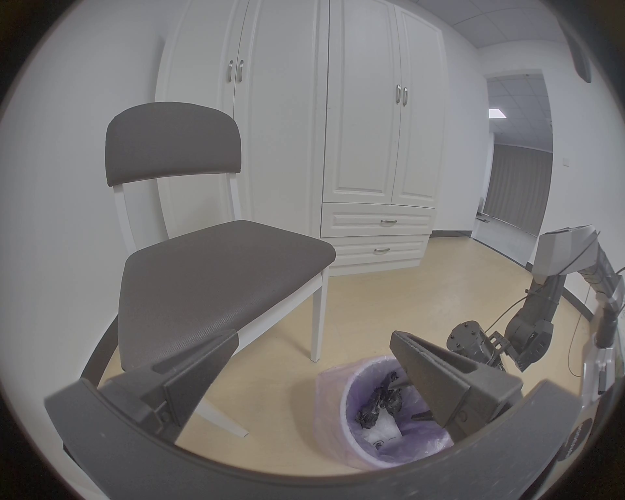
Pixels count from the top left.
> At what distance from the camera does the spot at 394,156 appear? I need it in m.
It's roughly 0.756 metres from the lens.
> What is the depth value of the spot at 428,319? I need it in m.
It's about 0.686 metres away.
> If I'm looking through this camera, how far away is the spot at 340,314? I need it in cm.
Approximately 73.9 centimetres.
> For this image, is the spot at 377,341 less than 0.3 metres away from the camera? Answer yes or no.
no
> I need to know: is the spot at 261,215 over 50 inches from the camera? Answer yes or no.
no
